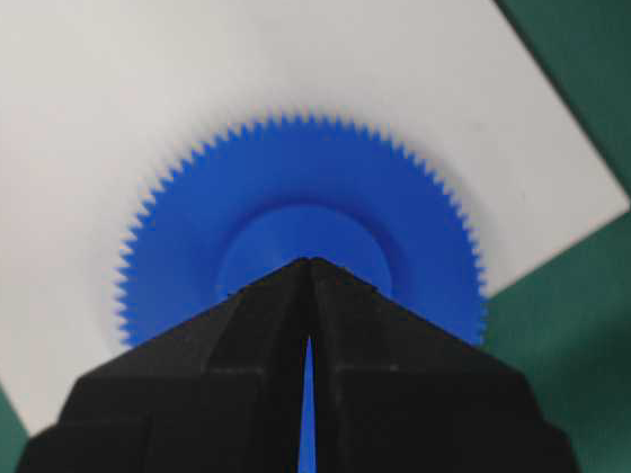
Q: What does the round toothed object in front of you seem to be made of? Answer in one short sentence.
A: It seems to be made of plastic.
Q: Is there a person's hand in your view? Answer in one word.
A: No
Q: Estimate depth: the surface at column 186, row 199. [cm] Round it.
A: 26
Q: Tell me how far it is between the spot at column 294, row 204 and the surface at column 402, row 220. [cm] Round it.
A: 4
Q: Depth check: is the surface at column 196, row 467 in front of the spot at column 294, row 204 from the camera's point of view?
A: yes
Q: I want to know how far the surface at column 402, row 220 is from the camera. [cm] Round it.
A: 26
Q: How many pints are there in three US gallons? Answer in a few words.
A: 24 US pints
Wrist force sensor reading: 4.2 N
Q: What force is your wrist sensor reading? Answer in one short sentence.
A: The wrist sensor reads 4.2 N.
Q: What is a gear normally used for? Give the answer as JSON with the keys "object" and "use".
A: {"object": "gear", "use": "transmitting rotation and torque between moving parts"}
